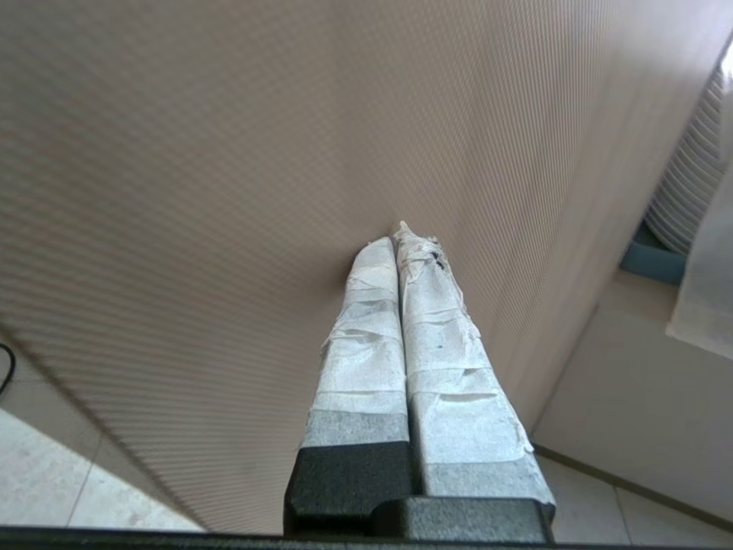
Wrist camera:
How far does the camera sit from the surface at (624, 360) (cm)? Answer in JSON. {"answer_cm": 61.7}
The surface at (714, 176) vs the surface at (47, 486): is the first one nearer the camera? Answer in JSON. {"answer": true}
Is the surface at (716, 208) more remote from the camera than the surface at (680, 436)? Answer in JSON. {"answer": false}
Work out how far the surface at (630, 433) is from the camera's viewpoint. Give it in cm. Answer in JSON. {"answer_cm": 71.5}
